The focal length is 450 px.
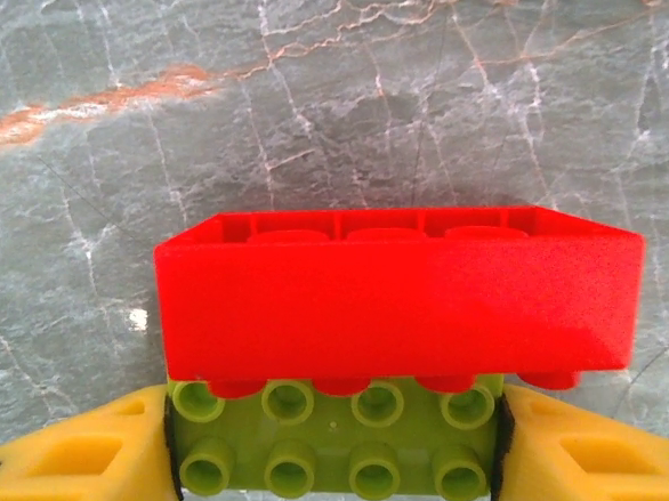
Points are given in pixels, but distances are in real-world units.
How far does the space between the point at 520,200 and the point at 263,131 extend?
0.051 m

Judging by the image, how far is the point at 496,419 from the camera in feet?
0.268

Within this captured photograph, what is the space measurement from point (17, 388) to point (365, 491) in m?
0.077

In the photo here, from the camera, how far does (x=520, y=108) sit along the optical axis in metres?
0.083

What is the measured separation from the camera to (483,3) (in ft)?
0.258

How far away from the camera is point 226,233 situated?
83 mm

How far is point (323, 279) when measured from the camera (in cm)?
5.9

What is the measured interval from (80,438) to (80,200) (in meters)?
0.044

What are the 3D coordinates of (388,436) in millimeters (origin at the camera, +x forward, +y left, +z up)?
(83, -10, -35)

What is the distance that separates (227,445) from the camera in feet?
0.277

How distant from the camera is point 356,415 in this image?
0.079 meters

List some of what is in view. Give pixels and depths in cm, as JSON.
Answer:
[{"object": "lime green studded plastic brick", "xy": [337, 435], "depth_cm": 8.4}, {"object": "red studded plastic brick", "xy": [394, 292], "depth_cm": 5.9}]

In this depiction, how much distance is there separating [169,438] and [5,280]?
48 millimetres

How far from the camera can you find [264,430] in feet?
0.275

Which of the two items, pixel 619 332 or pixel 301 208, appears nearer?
pixel 619 332

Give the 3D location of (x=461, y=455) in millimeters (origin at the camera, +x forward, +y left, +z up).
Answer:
(81, -23, -37)

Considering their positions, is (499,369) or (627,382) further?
(627,382)
